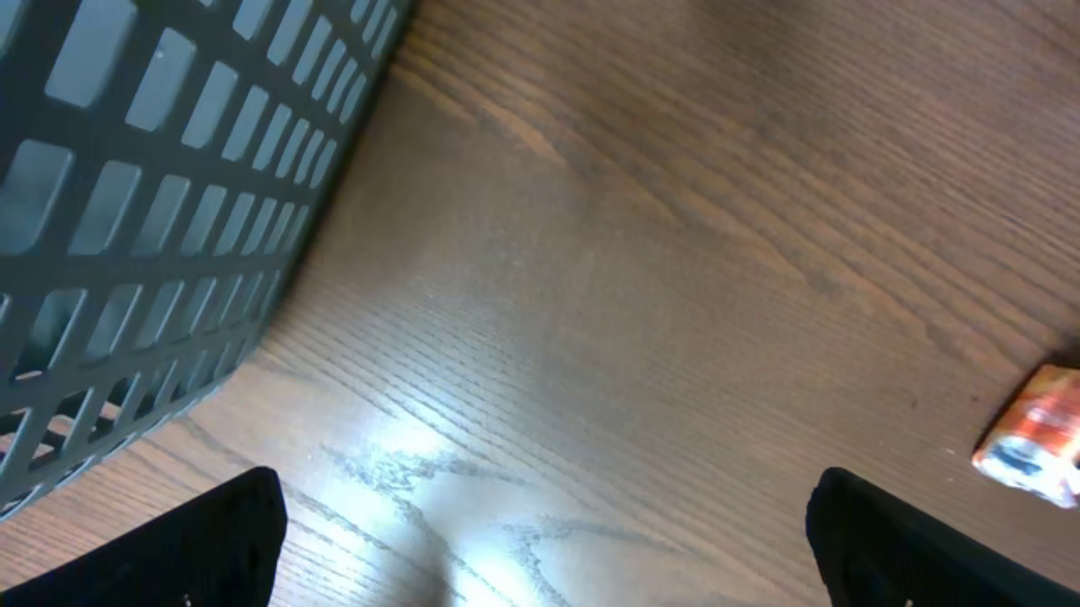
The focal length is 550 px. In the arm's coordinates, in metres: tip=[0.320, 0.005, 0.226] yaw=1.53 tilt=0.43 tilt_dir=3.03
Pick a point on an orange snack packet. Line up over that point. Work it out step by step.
Orange snack packet: pixel (1030, 449)
Going straight down, the gripper lands at: (528, 349)
Error right in the picture ~ 0.289 m
Error up in the picture ~ -0.051 m
Picture right, in the arm's axes = (cos(yaw), sin(yaw)) = (cos(1.53), sin(1.53)) = (0.041, 0.999)
Picture up, in the arm's axes = (-sin(yaw), cos(yaw)) = (-0.999, 0.041)
Move = error right * picture right + error up * picture up = 0.289 * (0.041, 0.999) + (-0.051) * (-0.999, 0.041) = (0.063, 0.287) m
New position = tip + move = (0.320, 0.005) + (0.063, 0.287) = (0.383, 0.292) m
Distance to move = sqrt(0.063**2 + 0.287**2) = 0.294 m
Lined up before moving (within 0.02 m)? 0.294 >= 0.02, so no
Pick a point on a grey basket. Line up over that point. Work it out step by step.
Grey basket: pixel (186, 102)
Going straight down, the gripper lands at: (528, 349)
Error right in the picture ~ -0.098 m
Error up in the picture ~ 0.087 m
Picture right, in the arm's axes = (cos(yaw), sin(yaw)) = (cos(1.53), sin(1.53)) = (0.041, 0.999)
Picture up, in the arm's axes = (-sin(yaw), cos(yaw)) = (-0.999, 0.041)
Move = error right * picture right + error up * picture up = -0.098 * (0.041, 0.999) + 0.087 * (-0.999, 0.041) = (-0.091, -0.094) m
New position = tip + move = (0.320, 0.005) + (-0.091, -0.094) = (0.229, -0.089) m
Distance to move = sqrt((-0.091)**2 + (-0.094)**2) = 0.131 m
Lined up before moving (within 0.02 m)? 0.131 >= 0.02, so no
